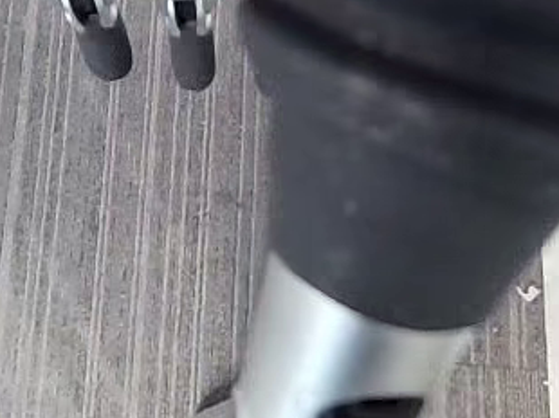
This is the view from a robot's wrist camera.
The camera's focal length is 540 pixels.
Point column 233, row 136 and point column 406, row 388 differ in depth, and the closer of them is point column 406, row 388.
From where the picture was taken, point column 161, row 303 is about 537 mm away.
The difference in camera distance, point column 154, row 359 minus point column 448, row 9, is 490 mm.
The picture puts point column 6, row 274 at a depth of 543 mm.
Point column 238, row 240 lies at roughly 540 mm from the camera.
